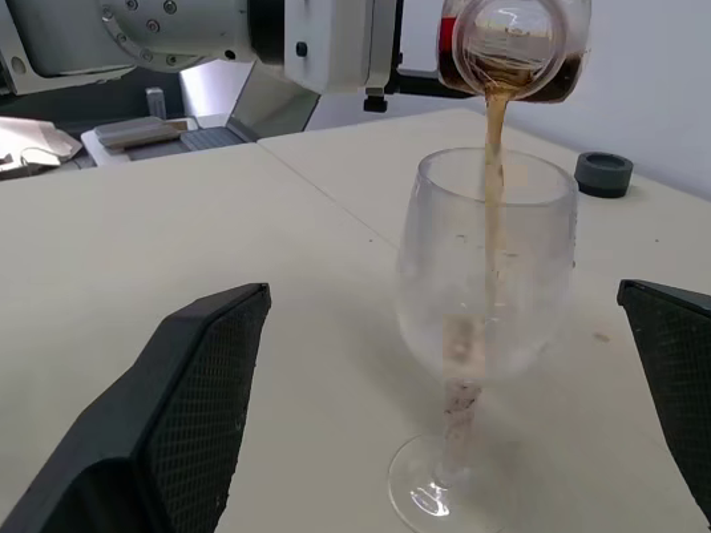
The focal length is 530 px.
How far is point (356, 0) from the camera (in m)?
0.17
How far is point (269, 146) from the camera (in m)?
0.70
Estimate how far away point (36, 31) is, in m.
0.22
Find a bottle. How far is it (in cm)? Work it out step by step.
Position in the image: (513, 31)
Endpoints: (440, 28), (586, 44)
Size in the image = √((586 − 440)² + (44 − 28)²) = 147 px
True size ≈ 5.0 cm
Distance from the camera = focal length × true size / size in the image = 530 × 5.0 / 147 = 18.0 cm
